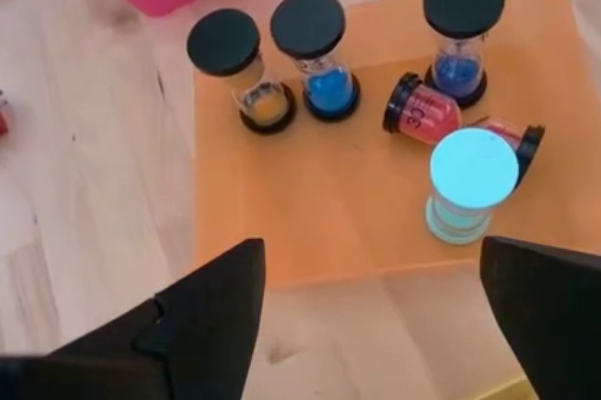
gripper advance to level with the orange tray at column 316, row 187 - 9.2 in
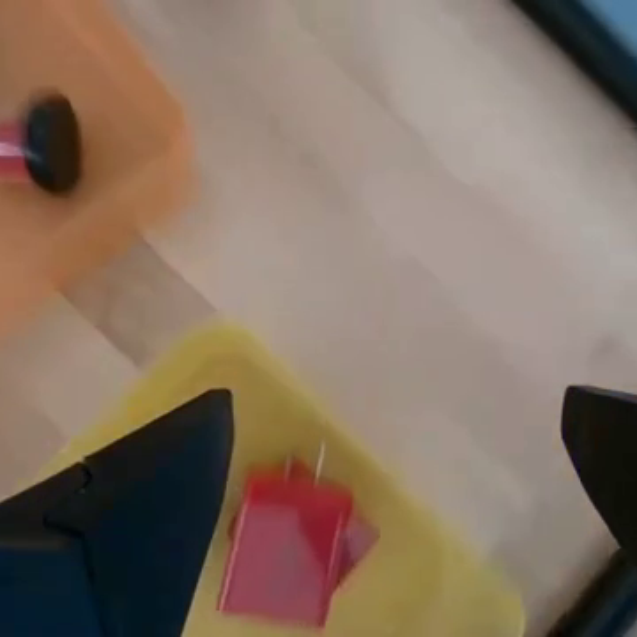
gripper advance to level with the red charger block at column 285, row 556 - 3.6 in
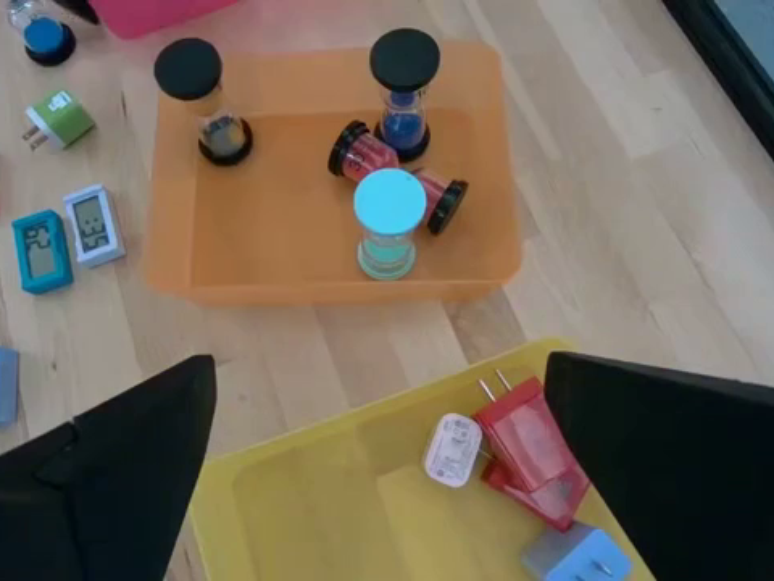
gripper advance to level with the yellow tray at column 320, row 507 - 7.5 in
